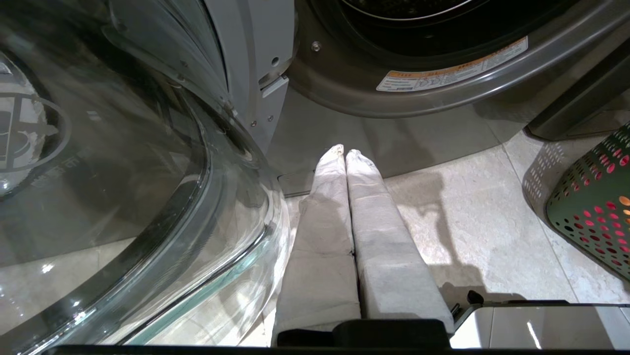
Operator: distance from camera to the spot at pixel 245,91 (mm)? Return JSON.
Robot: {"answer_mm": 274}
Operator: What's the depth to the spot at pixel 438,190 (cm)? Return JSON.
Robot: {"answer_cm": 75.7}
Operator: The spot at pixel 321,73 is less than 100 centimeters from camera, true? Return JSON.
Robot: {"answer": true}
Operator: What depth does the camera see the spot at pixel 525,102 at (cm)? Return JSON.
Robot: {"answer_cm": 61.2}
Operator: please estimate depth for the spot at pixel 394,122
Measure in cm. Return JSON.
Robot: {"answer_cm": 53.7}
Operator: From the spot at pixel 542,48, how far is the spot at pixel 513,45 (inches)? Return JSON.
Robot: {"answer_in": 1.9}
